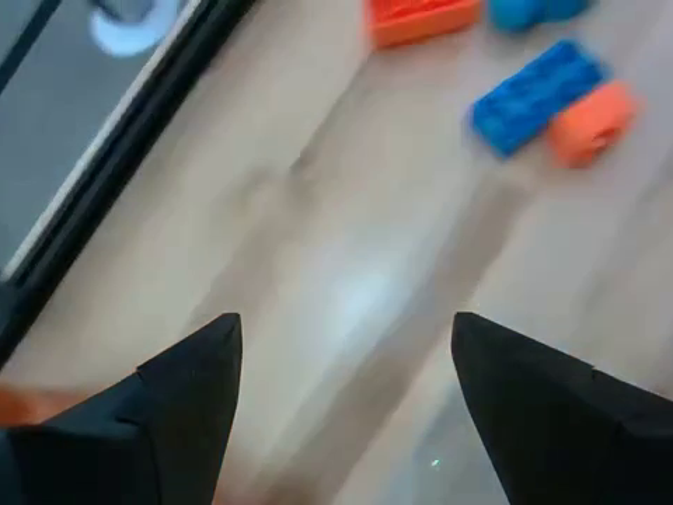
If an object sitting exactly at the photo's centre swapped places with the blue block at 513,112, which way would that object move, right or left?
Answer:
Right.
Does the blue block at 513,112 lie within pixel columns width / 2 to width?
Answer:
Yes.
Viewing the camera frame through a mirror by mistake, on which side of the gripper would the smooth-faced orange block at 590,124 seem to be, left or right?
Answer:
Left.
Were the smooth-faced orange block at 590,124 dragged directly away from the gripper, would it drift left or right in this view?
Answer:
Right.
